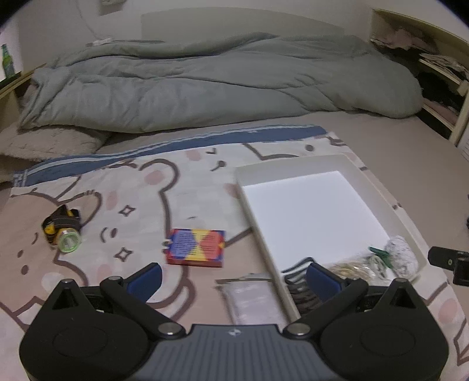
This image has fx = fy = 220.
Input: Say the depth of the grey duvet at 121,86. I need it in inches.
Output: 21.1 in
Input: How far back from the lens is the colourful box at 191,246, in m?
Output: 0.340 m
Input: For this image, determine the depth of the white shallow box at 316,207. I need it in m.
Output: 0.414 m
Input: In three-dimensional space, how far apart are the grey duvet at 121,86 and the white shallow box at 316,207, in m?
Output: 0.658 m
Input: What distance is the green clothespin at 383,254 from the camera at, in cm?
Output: 31.3 cm
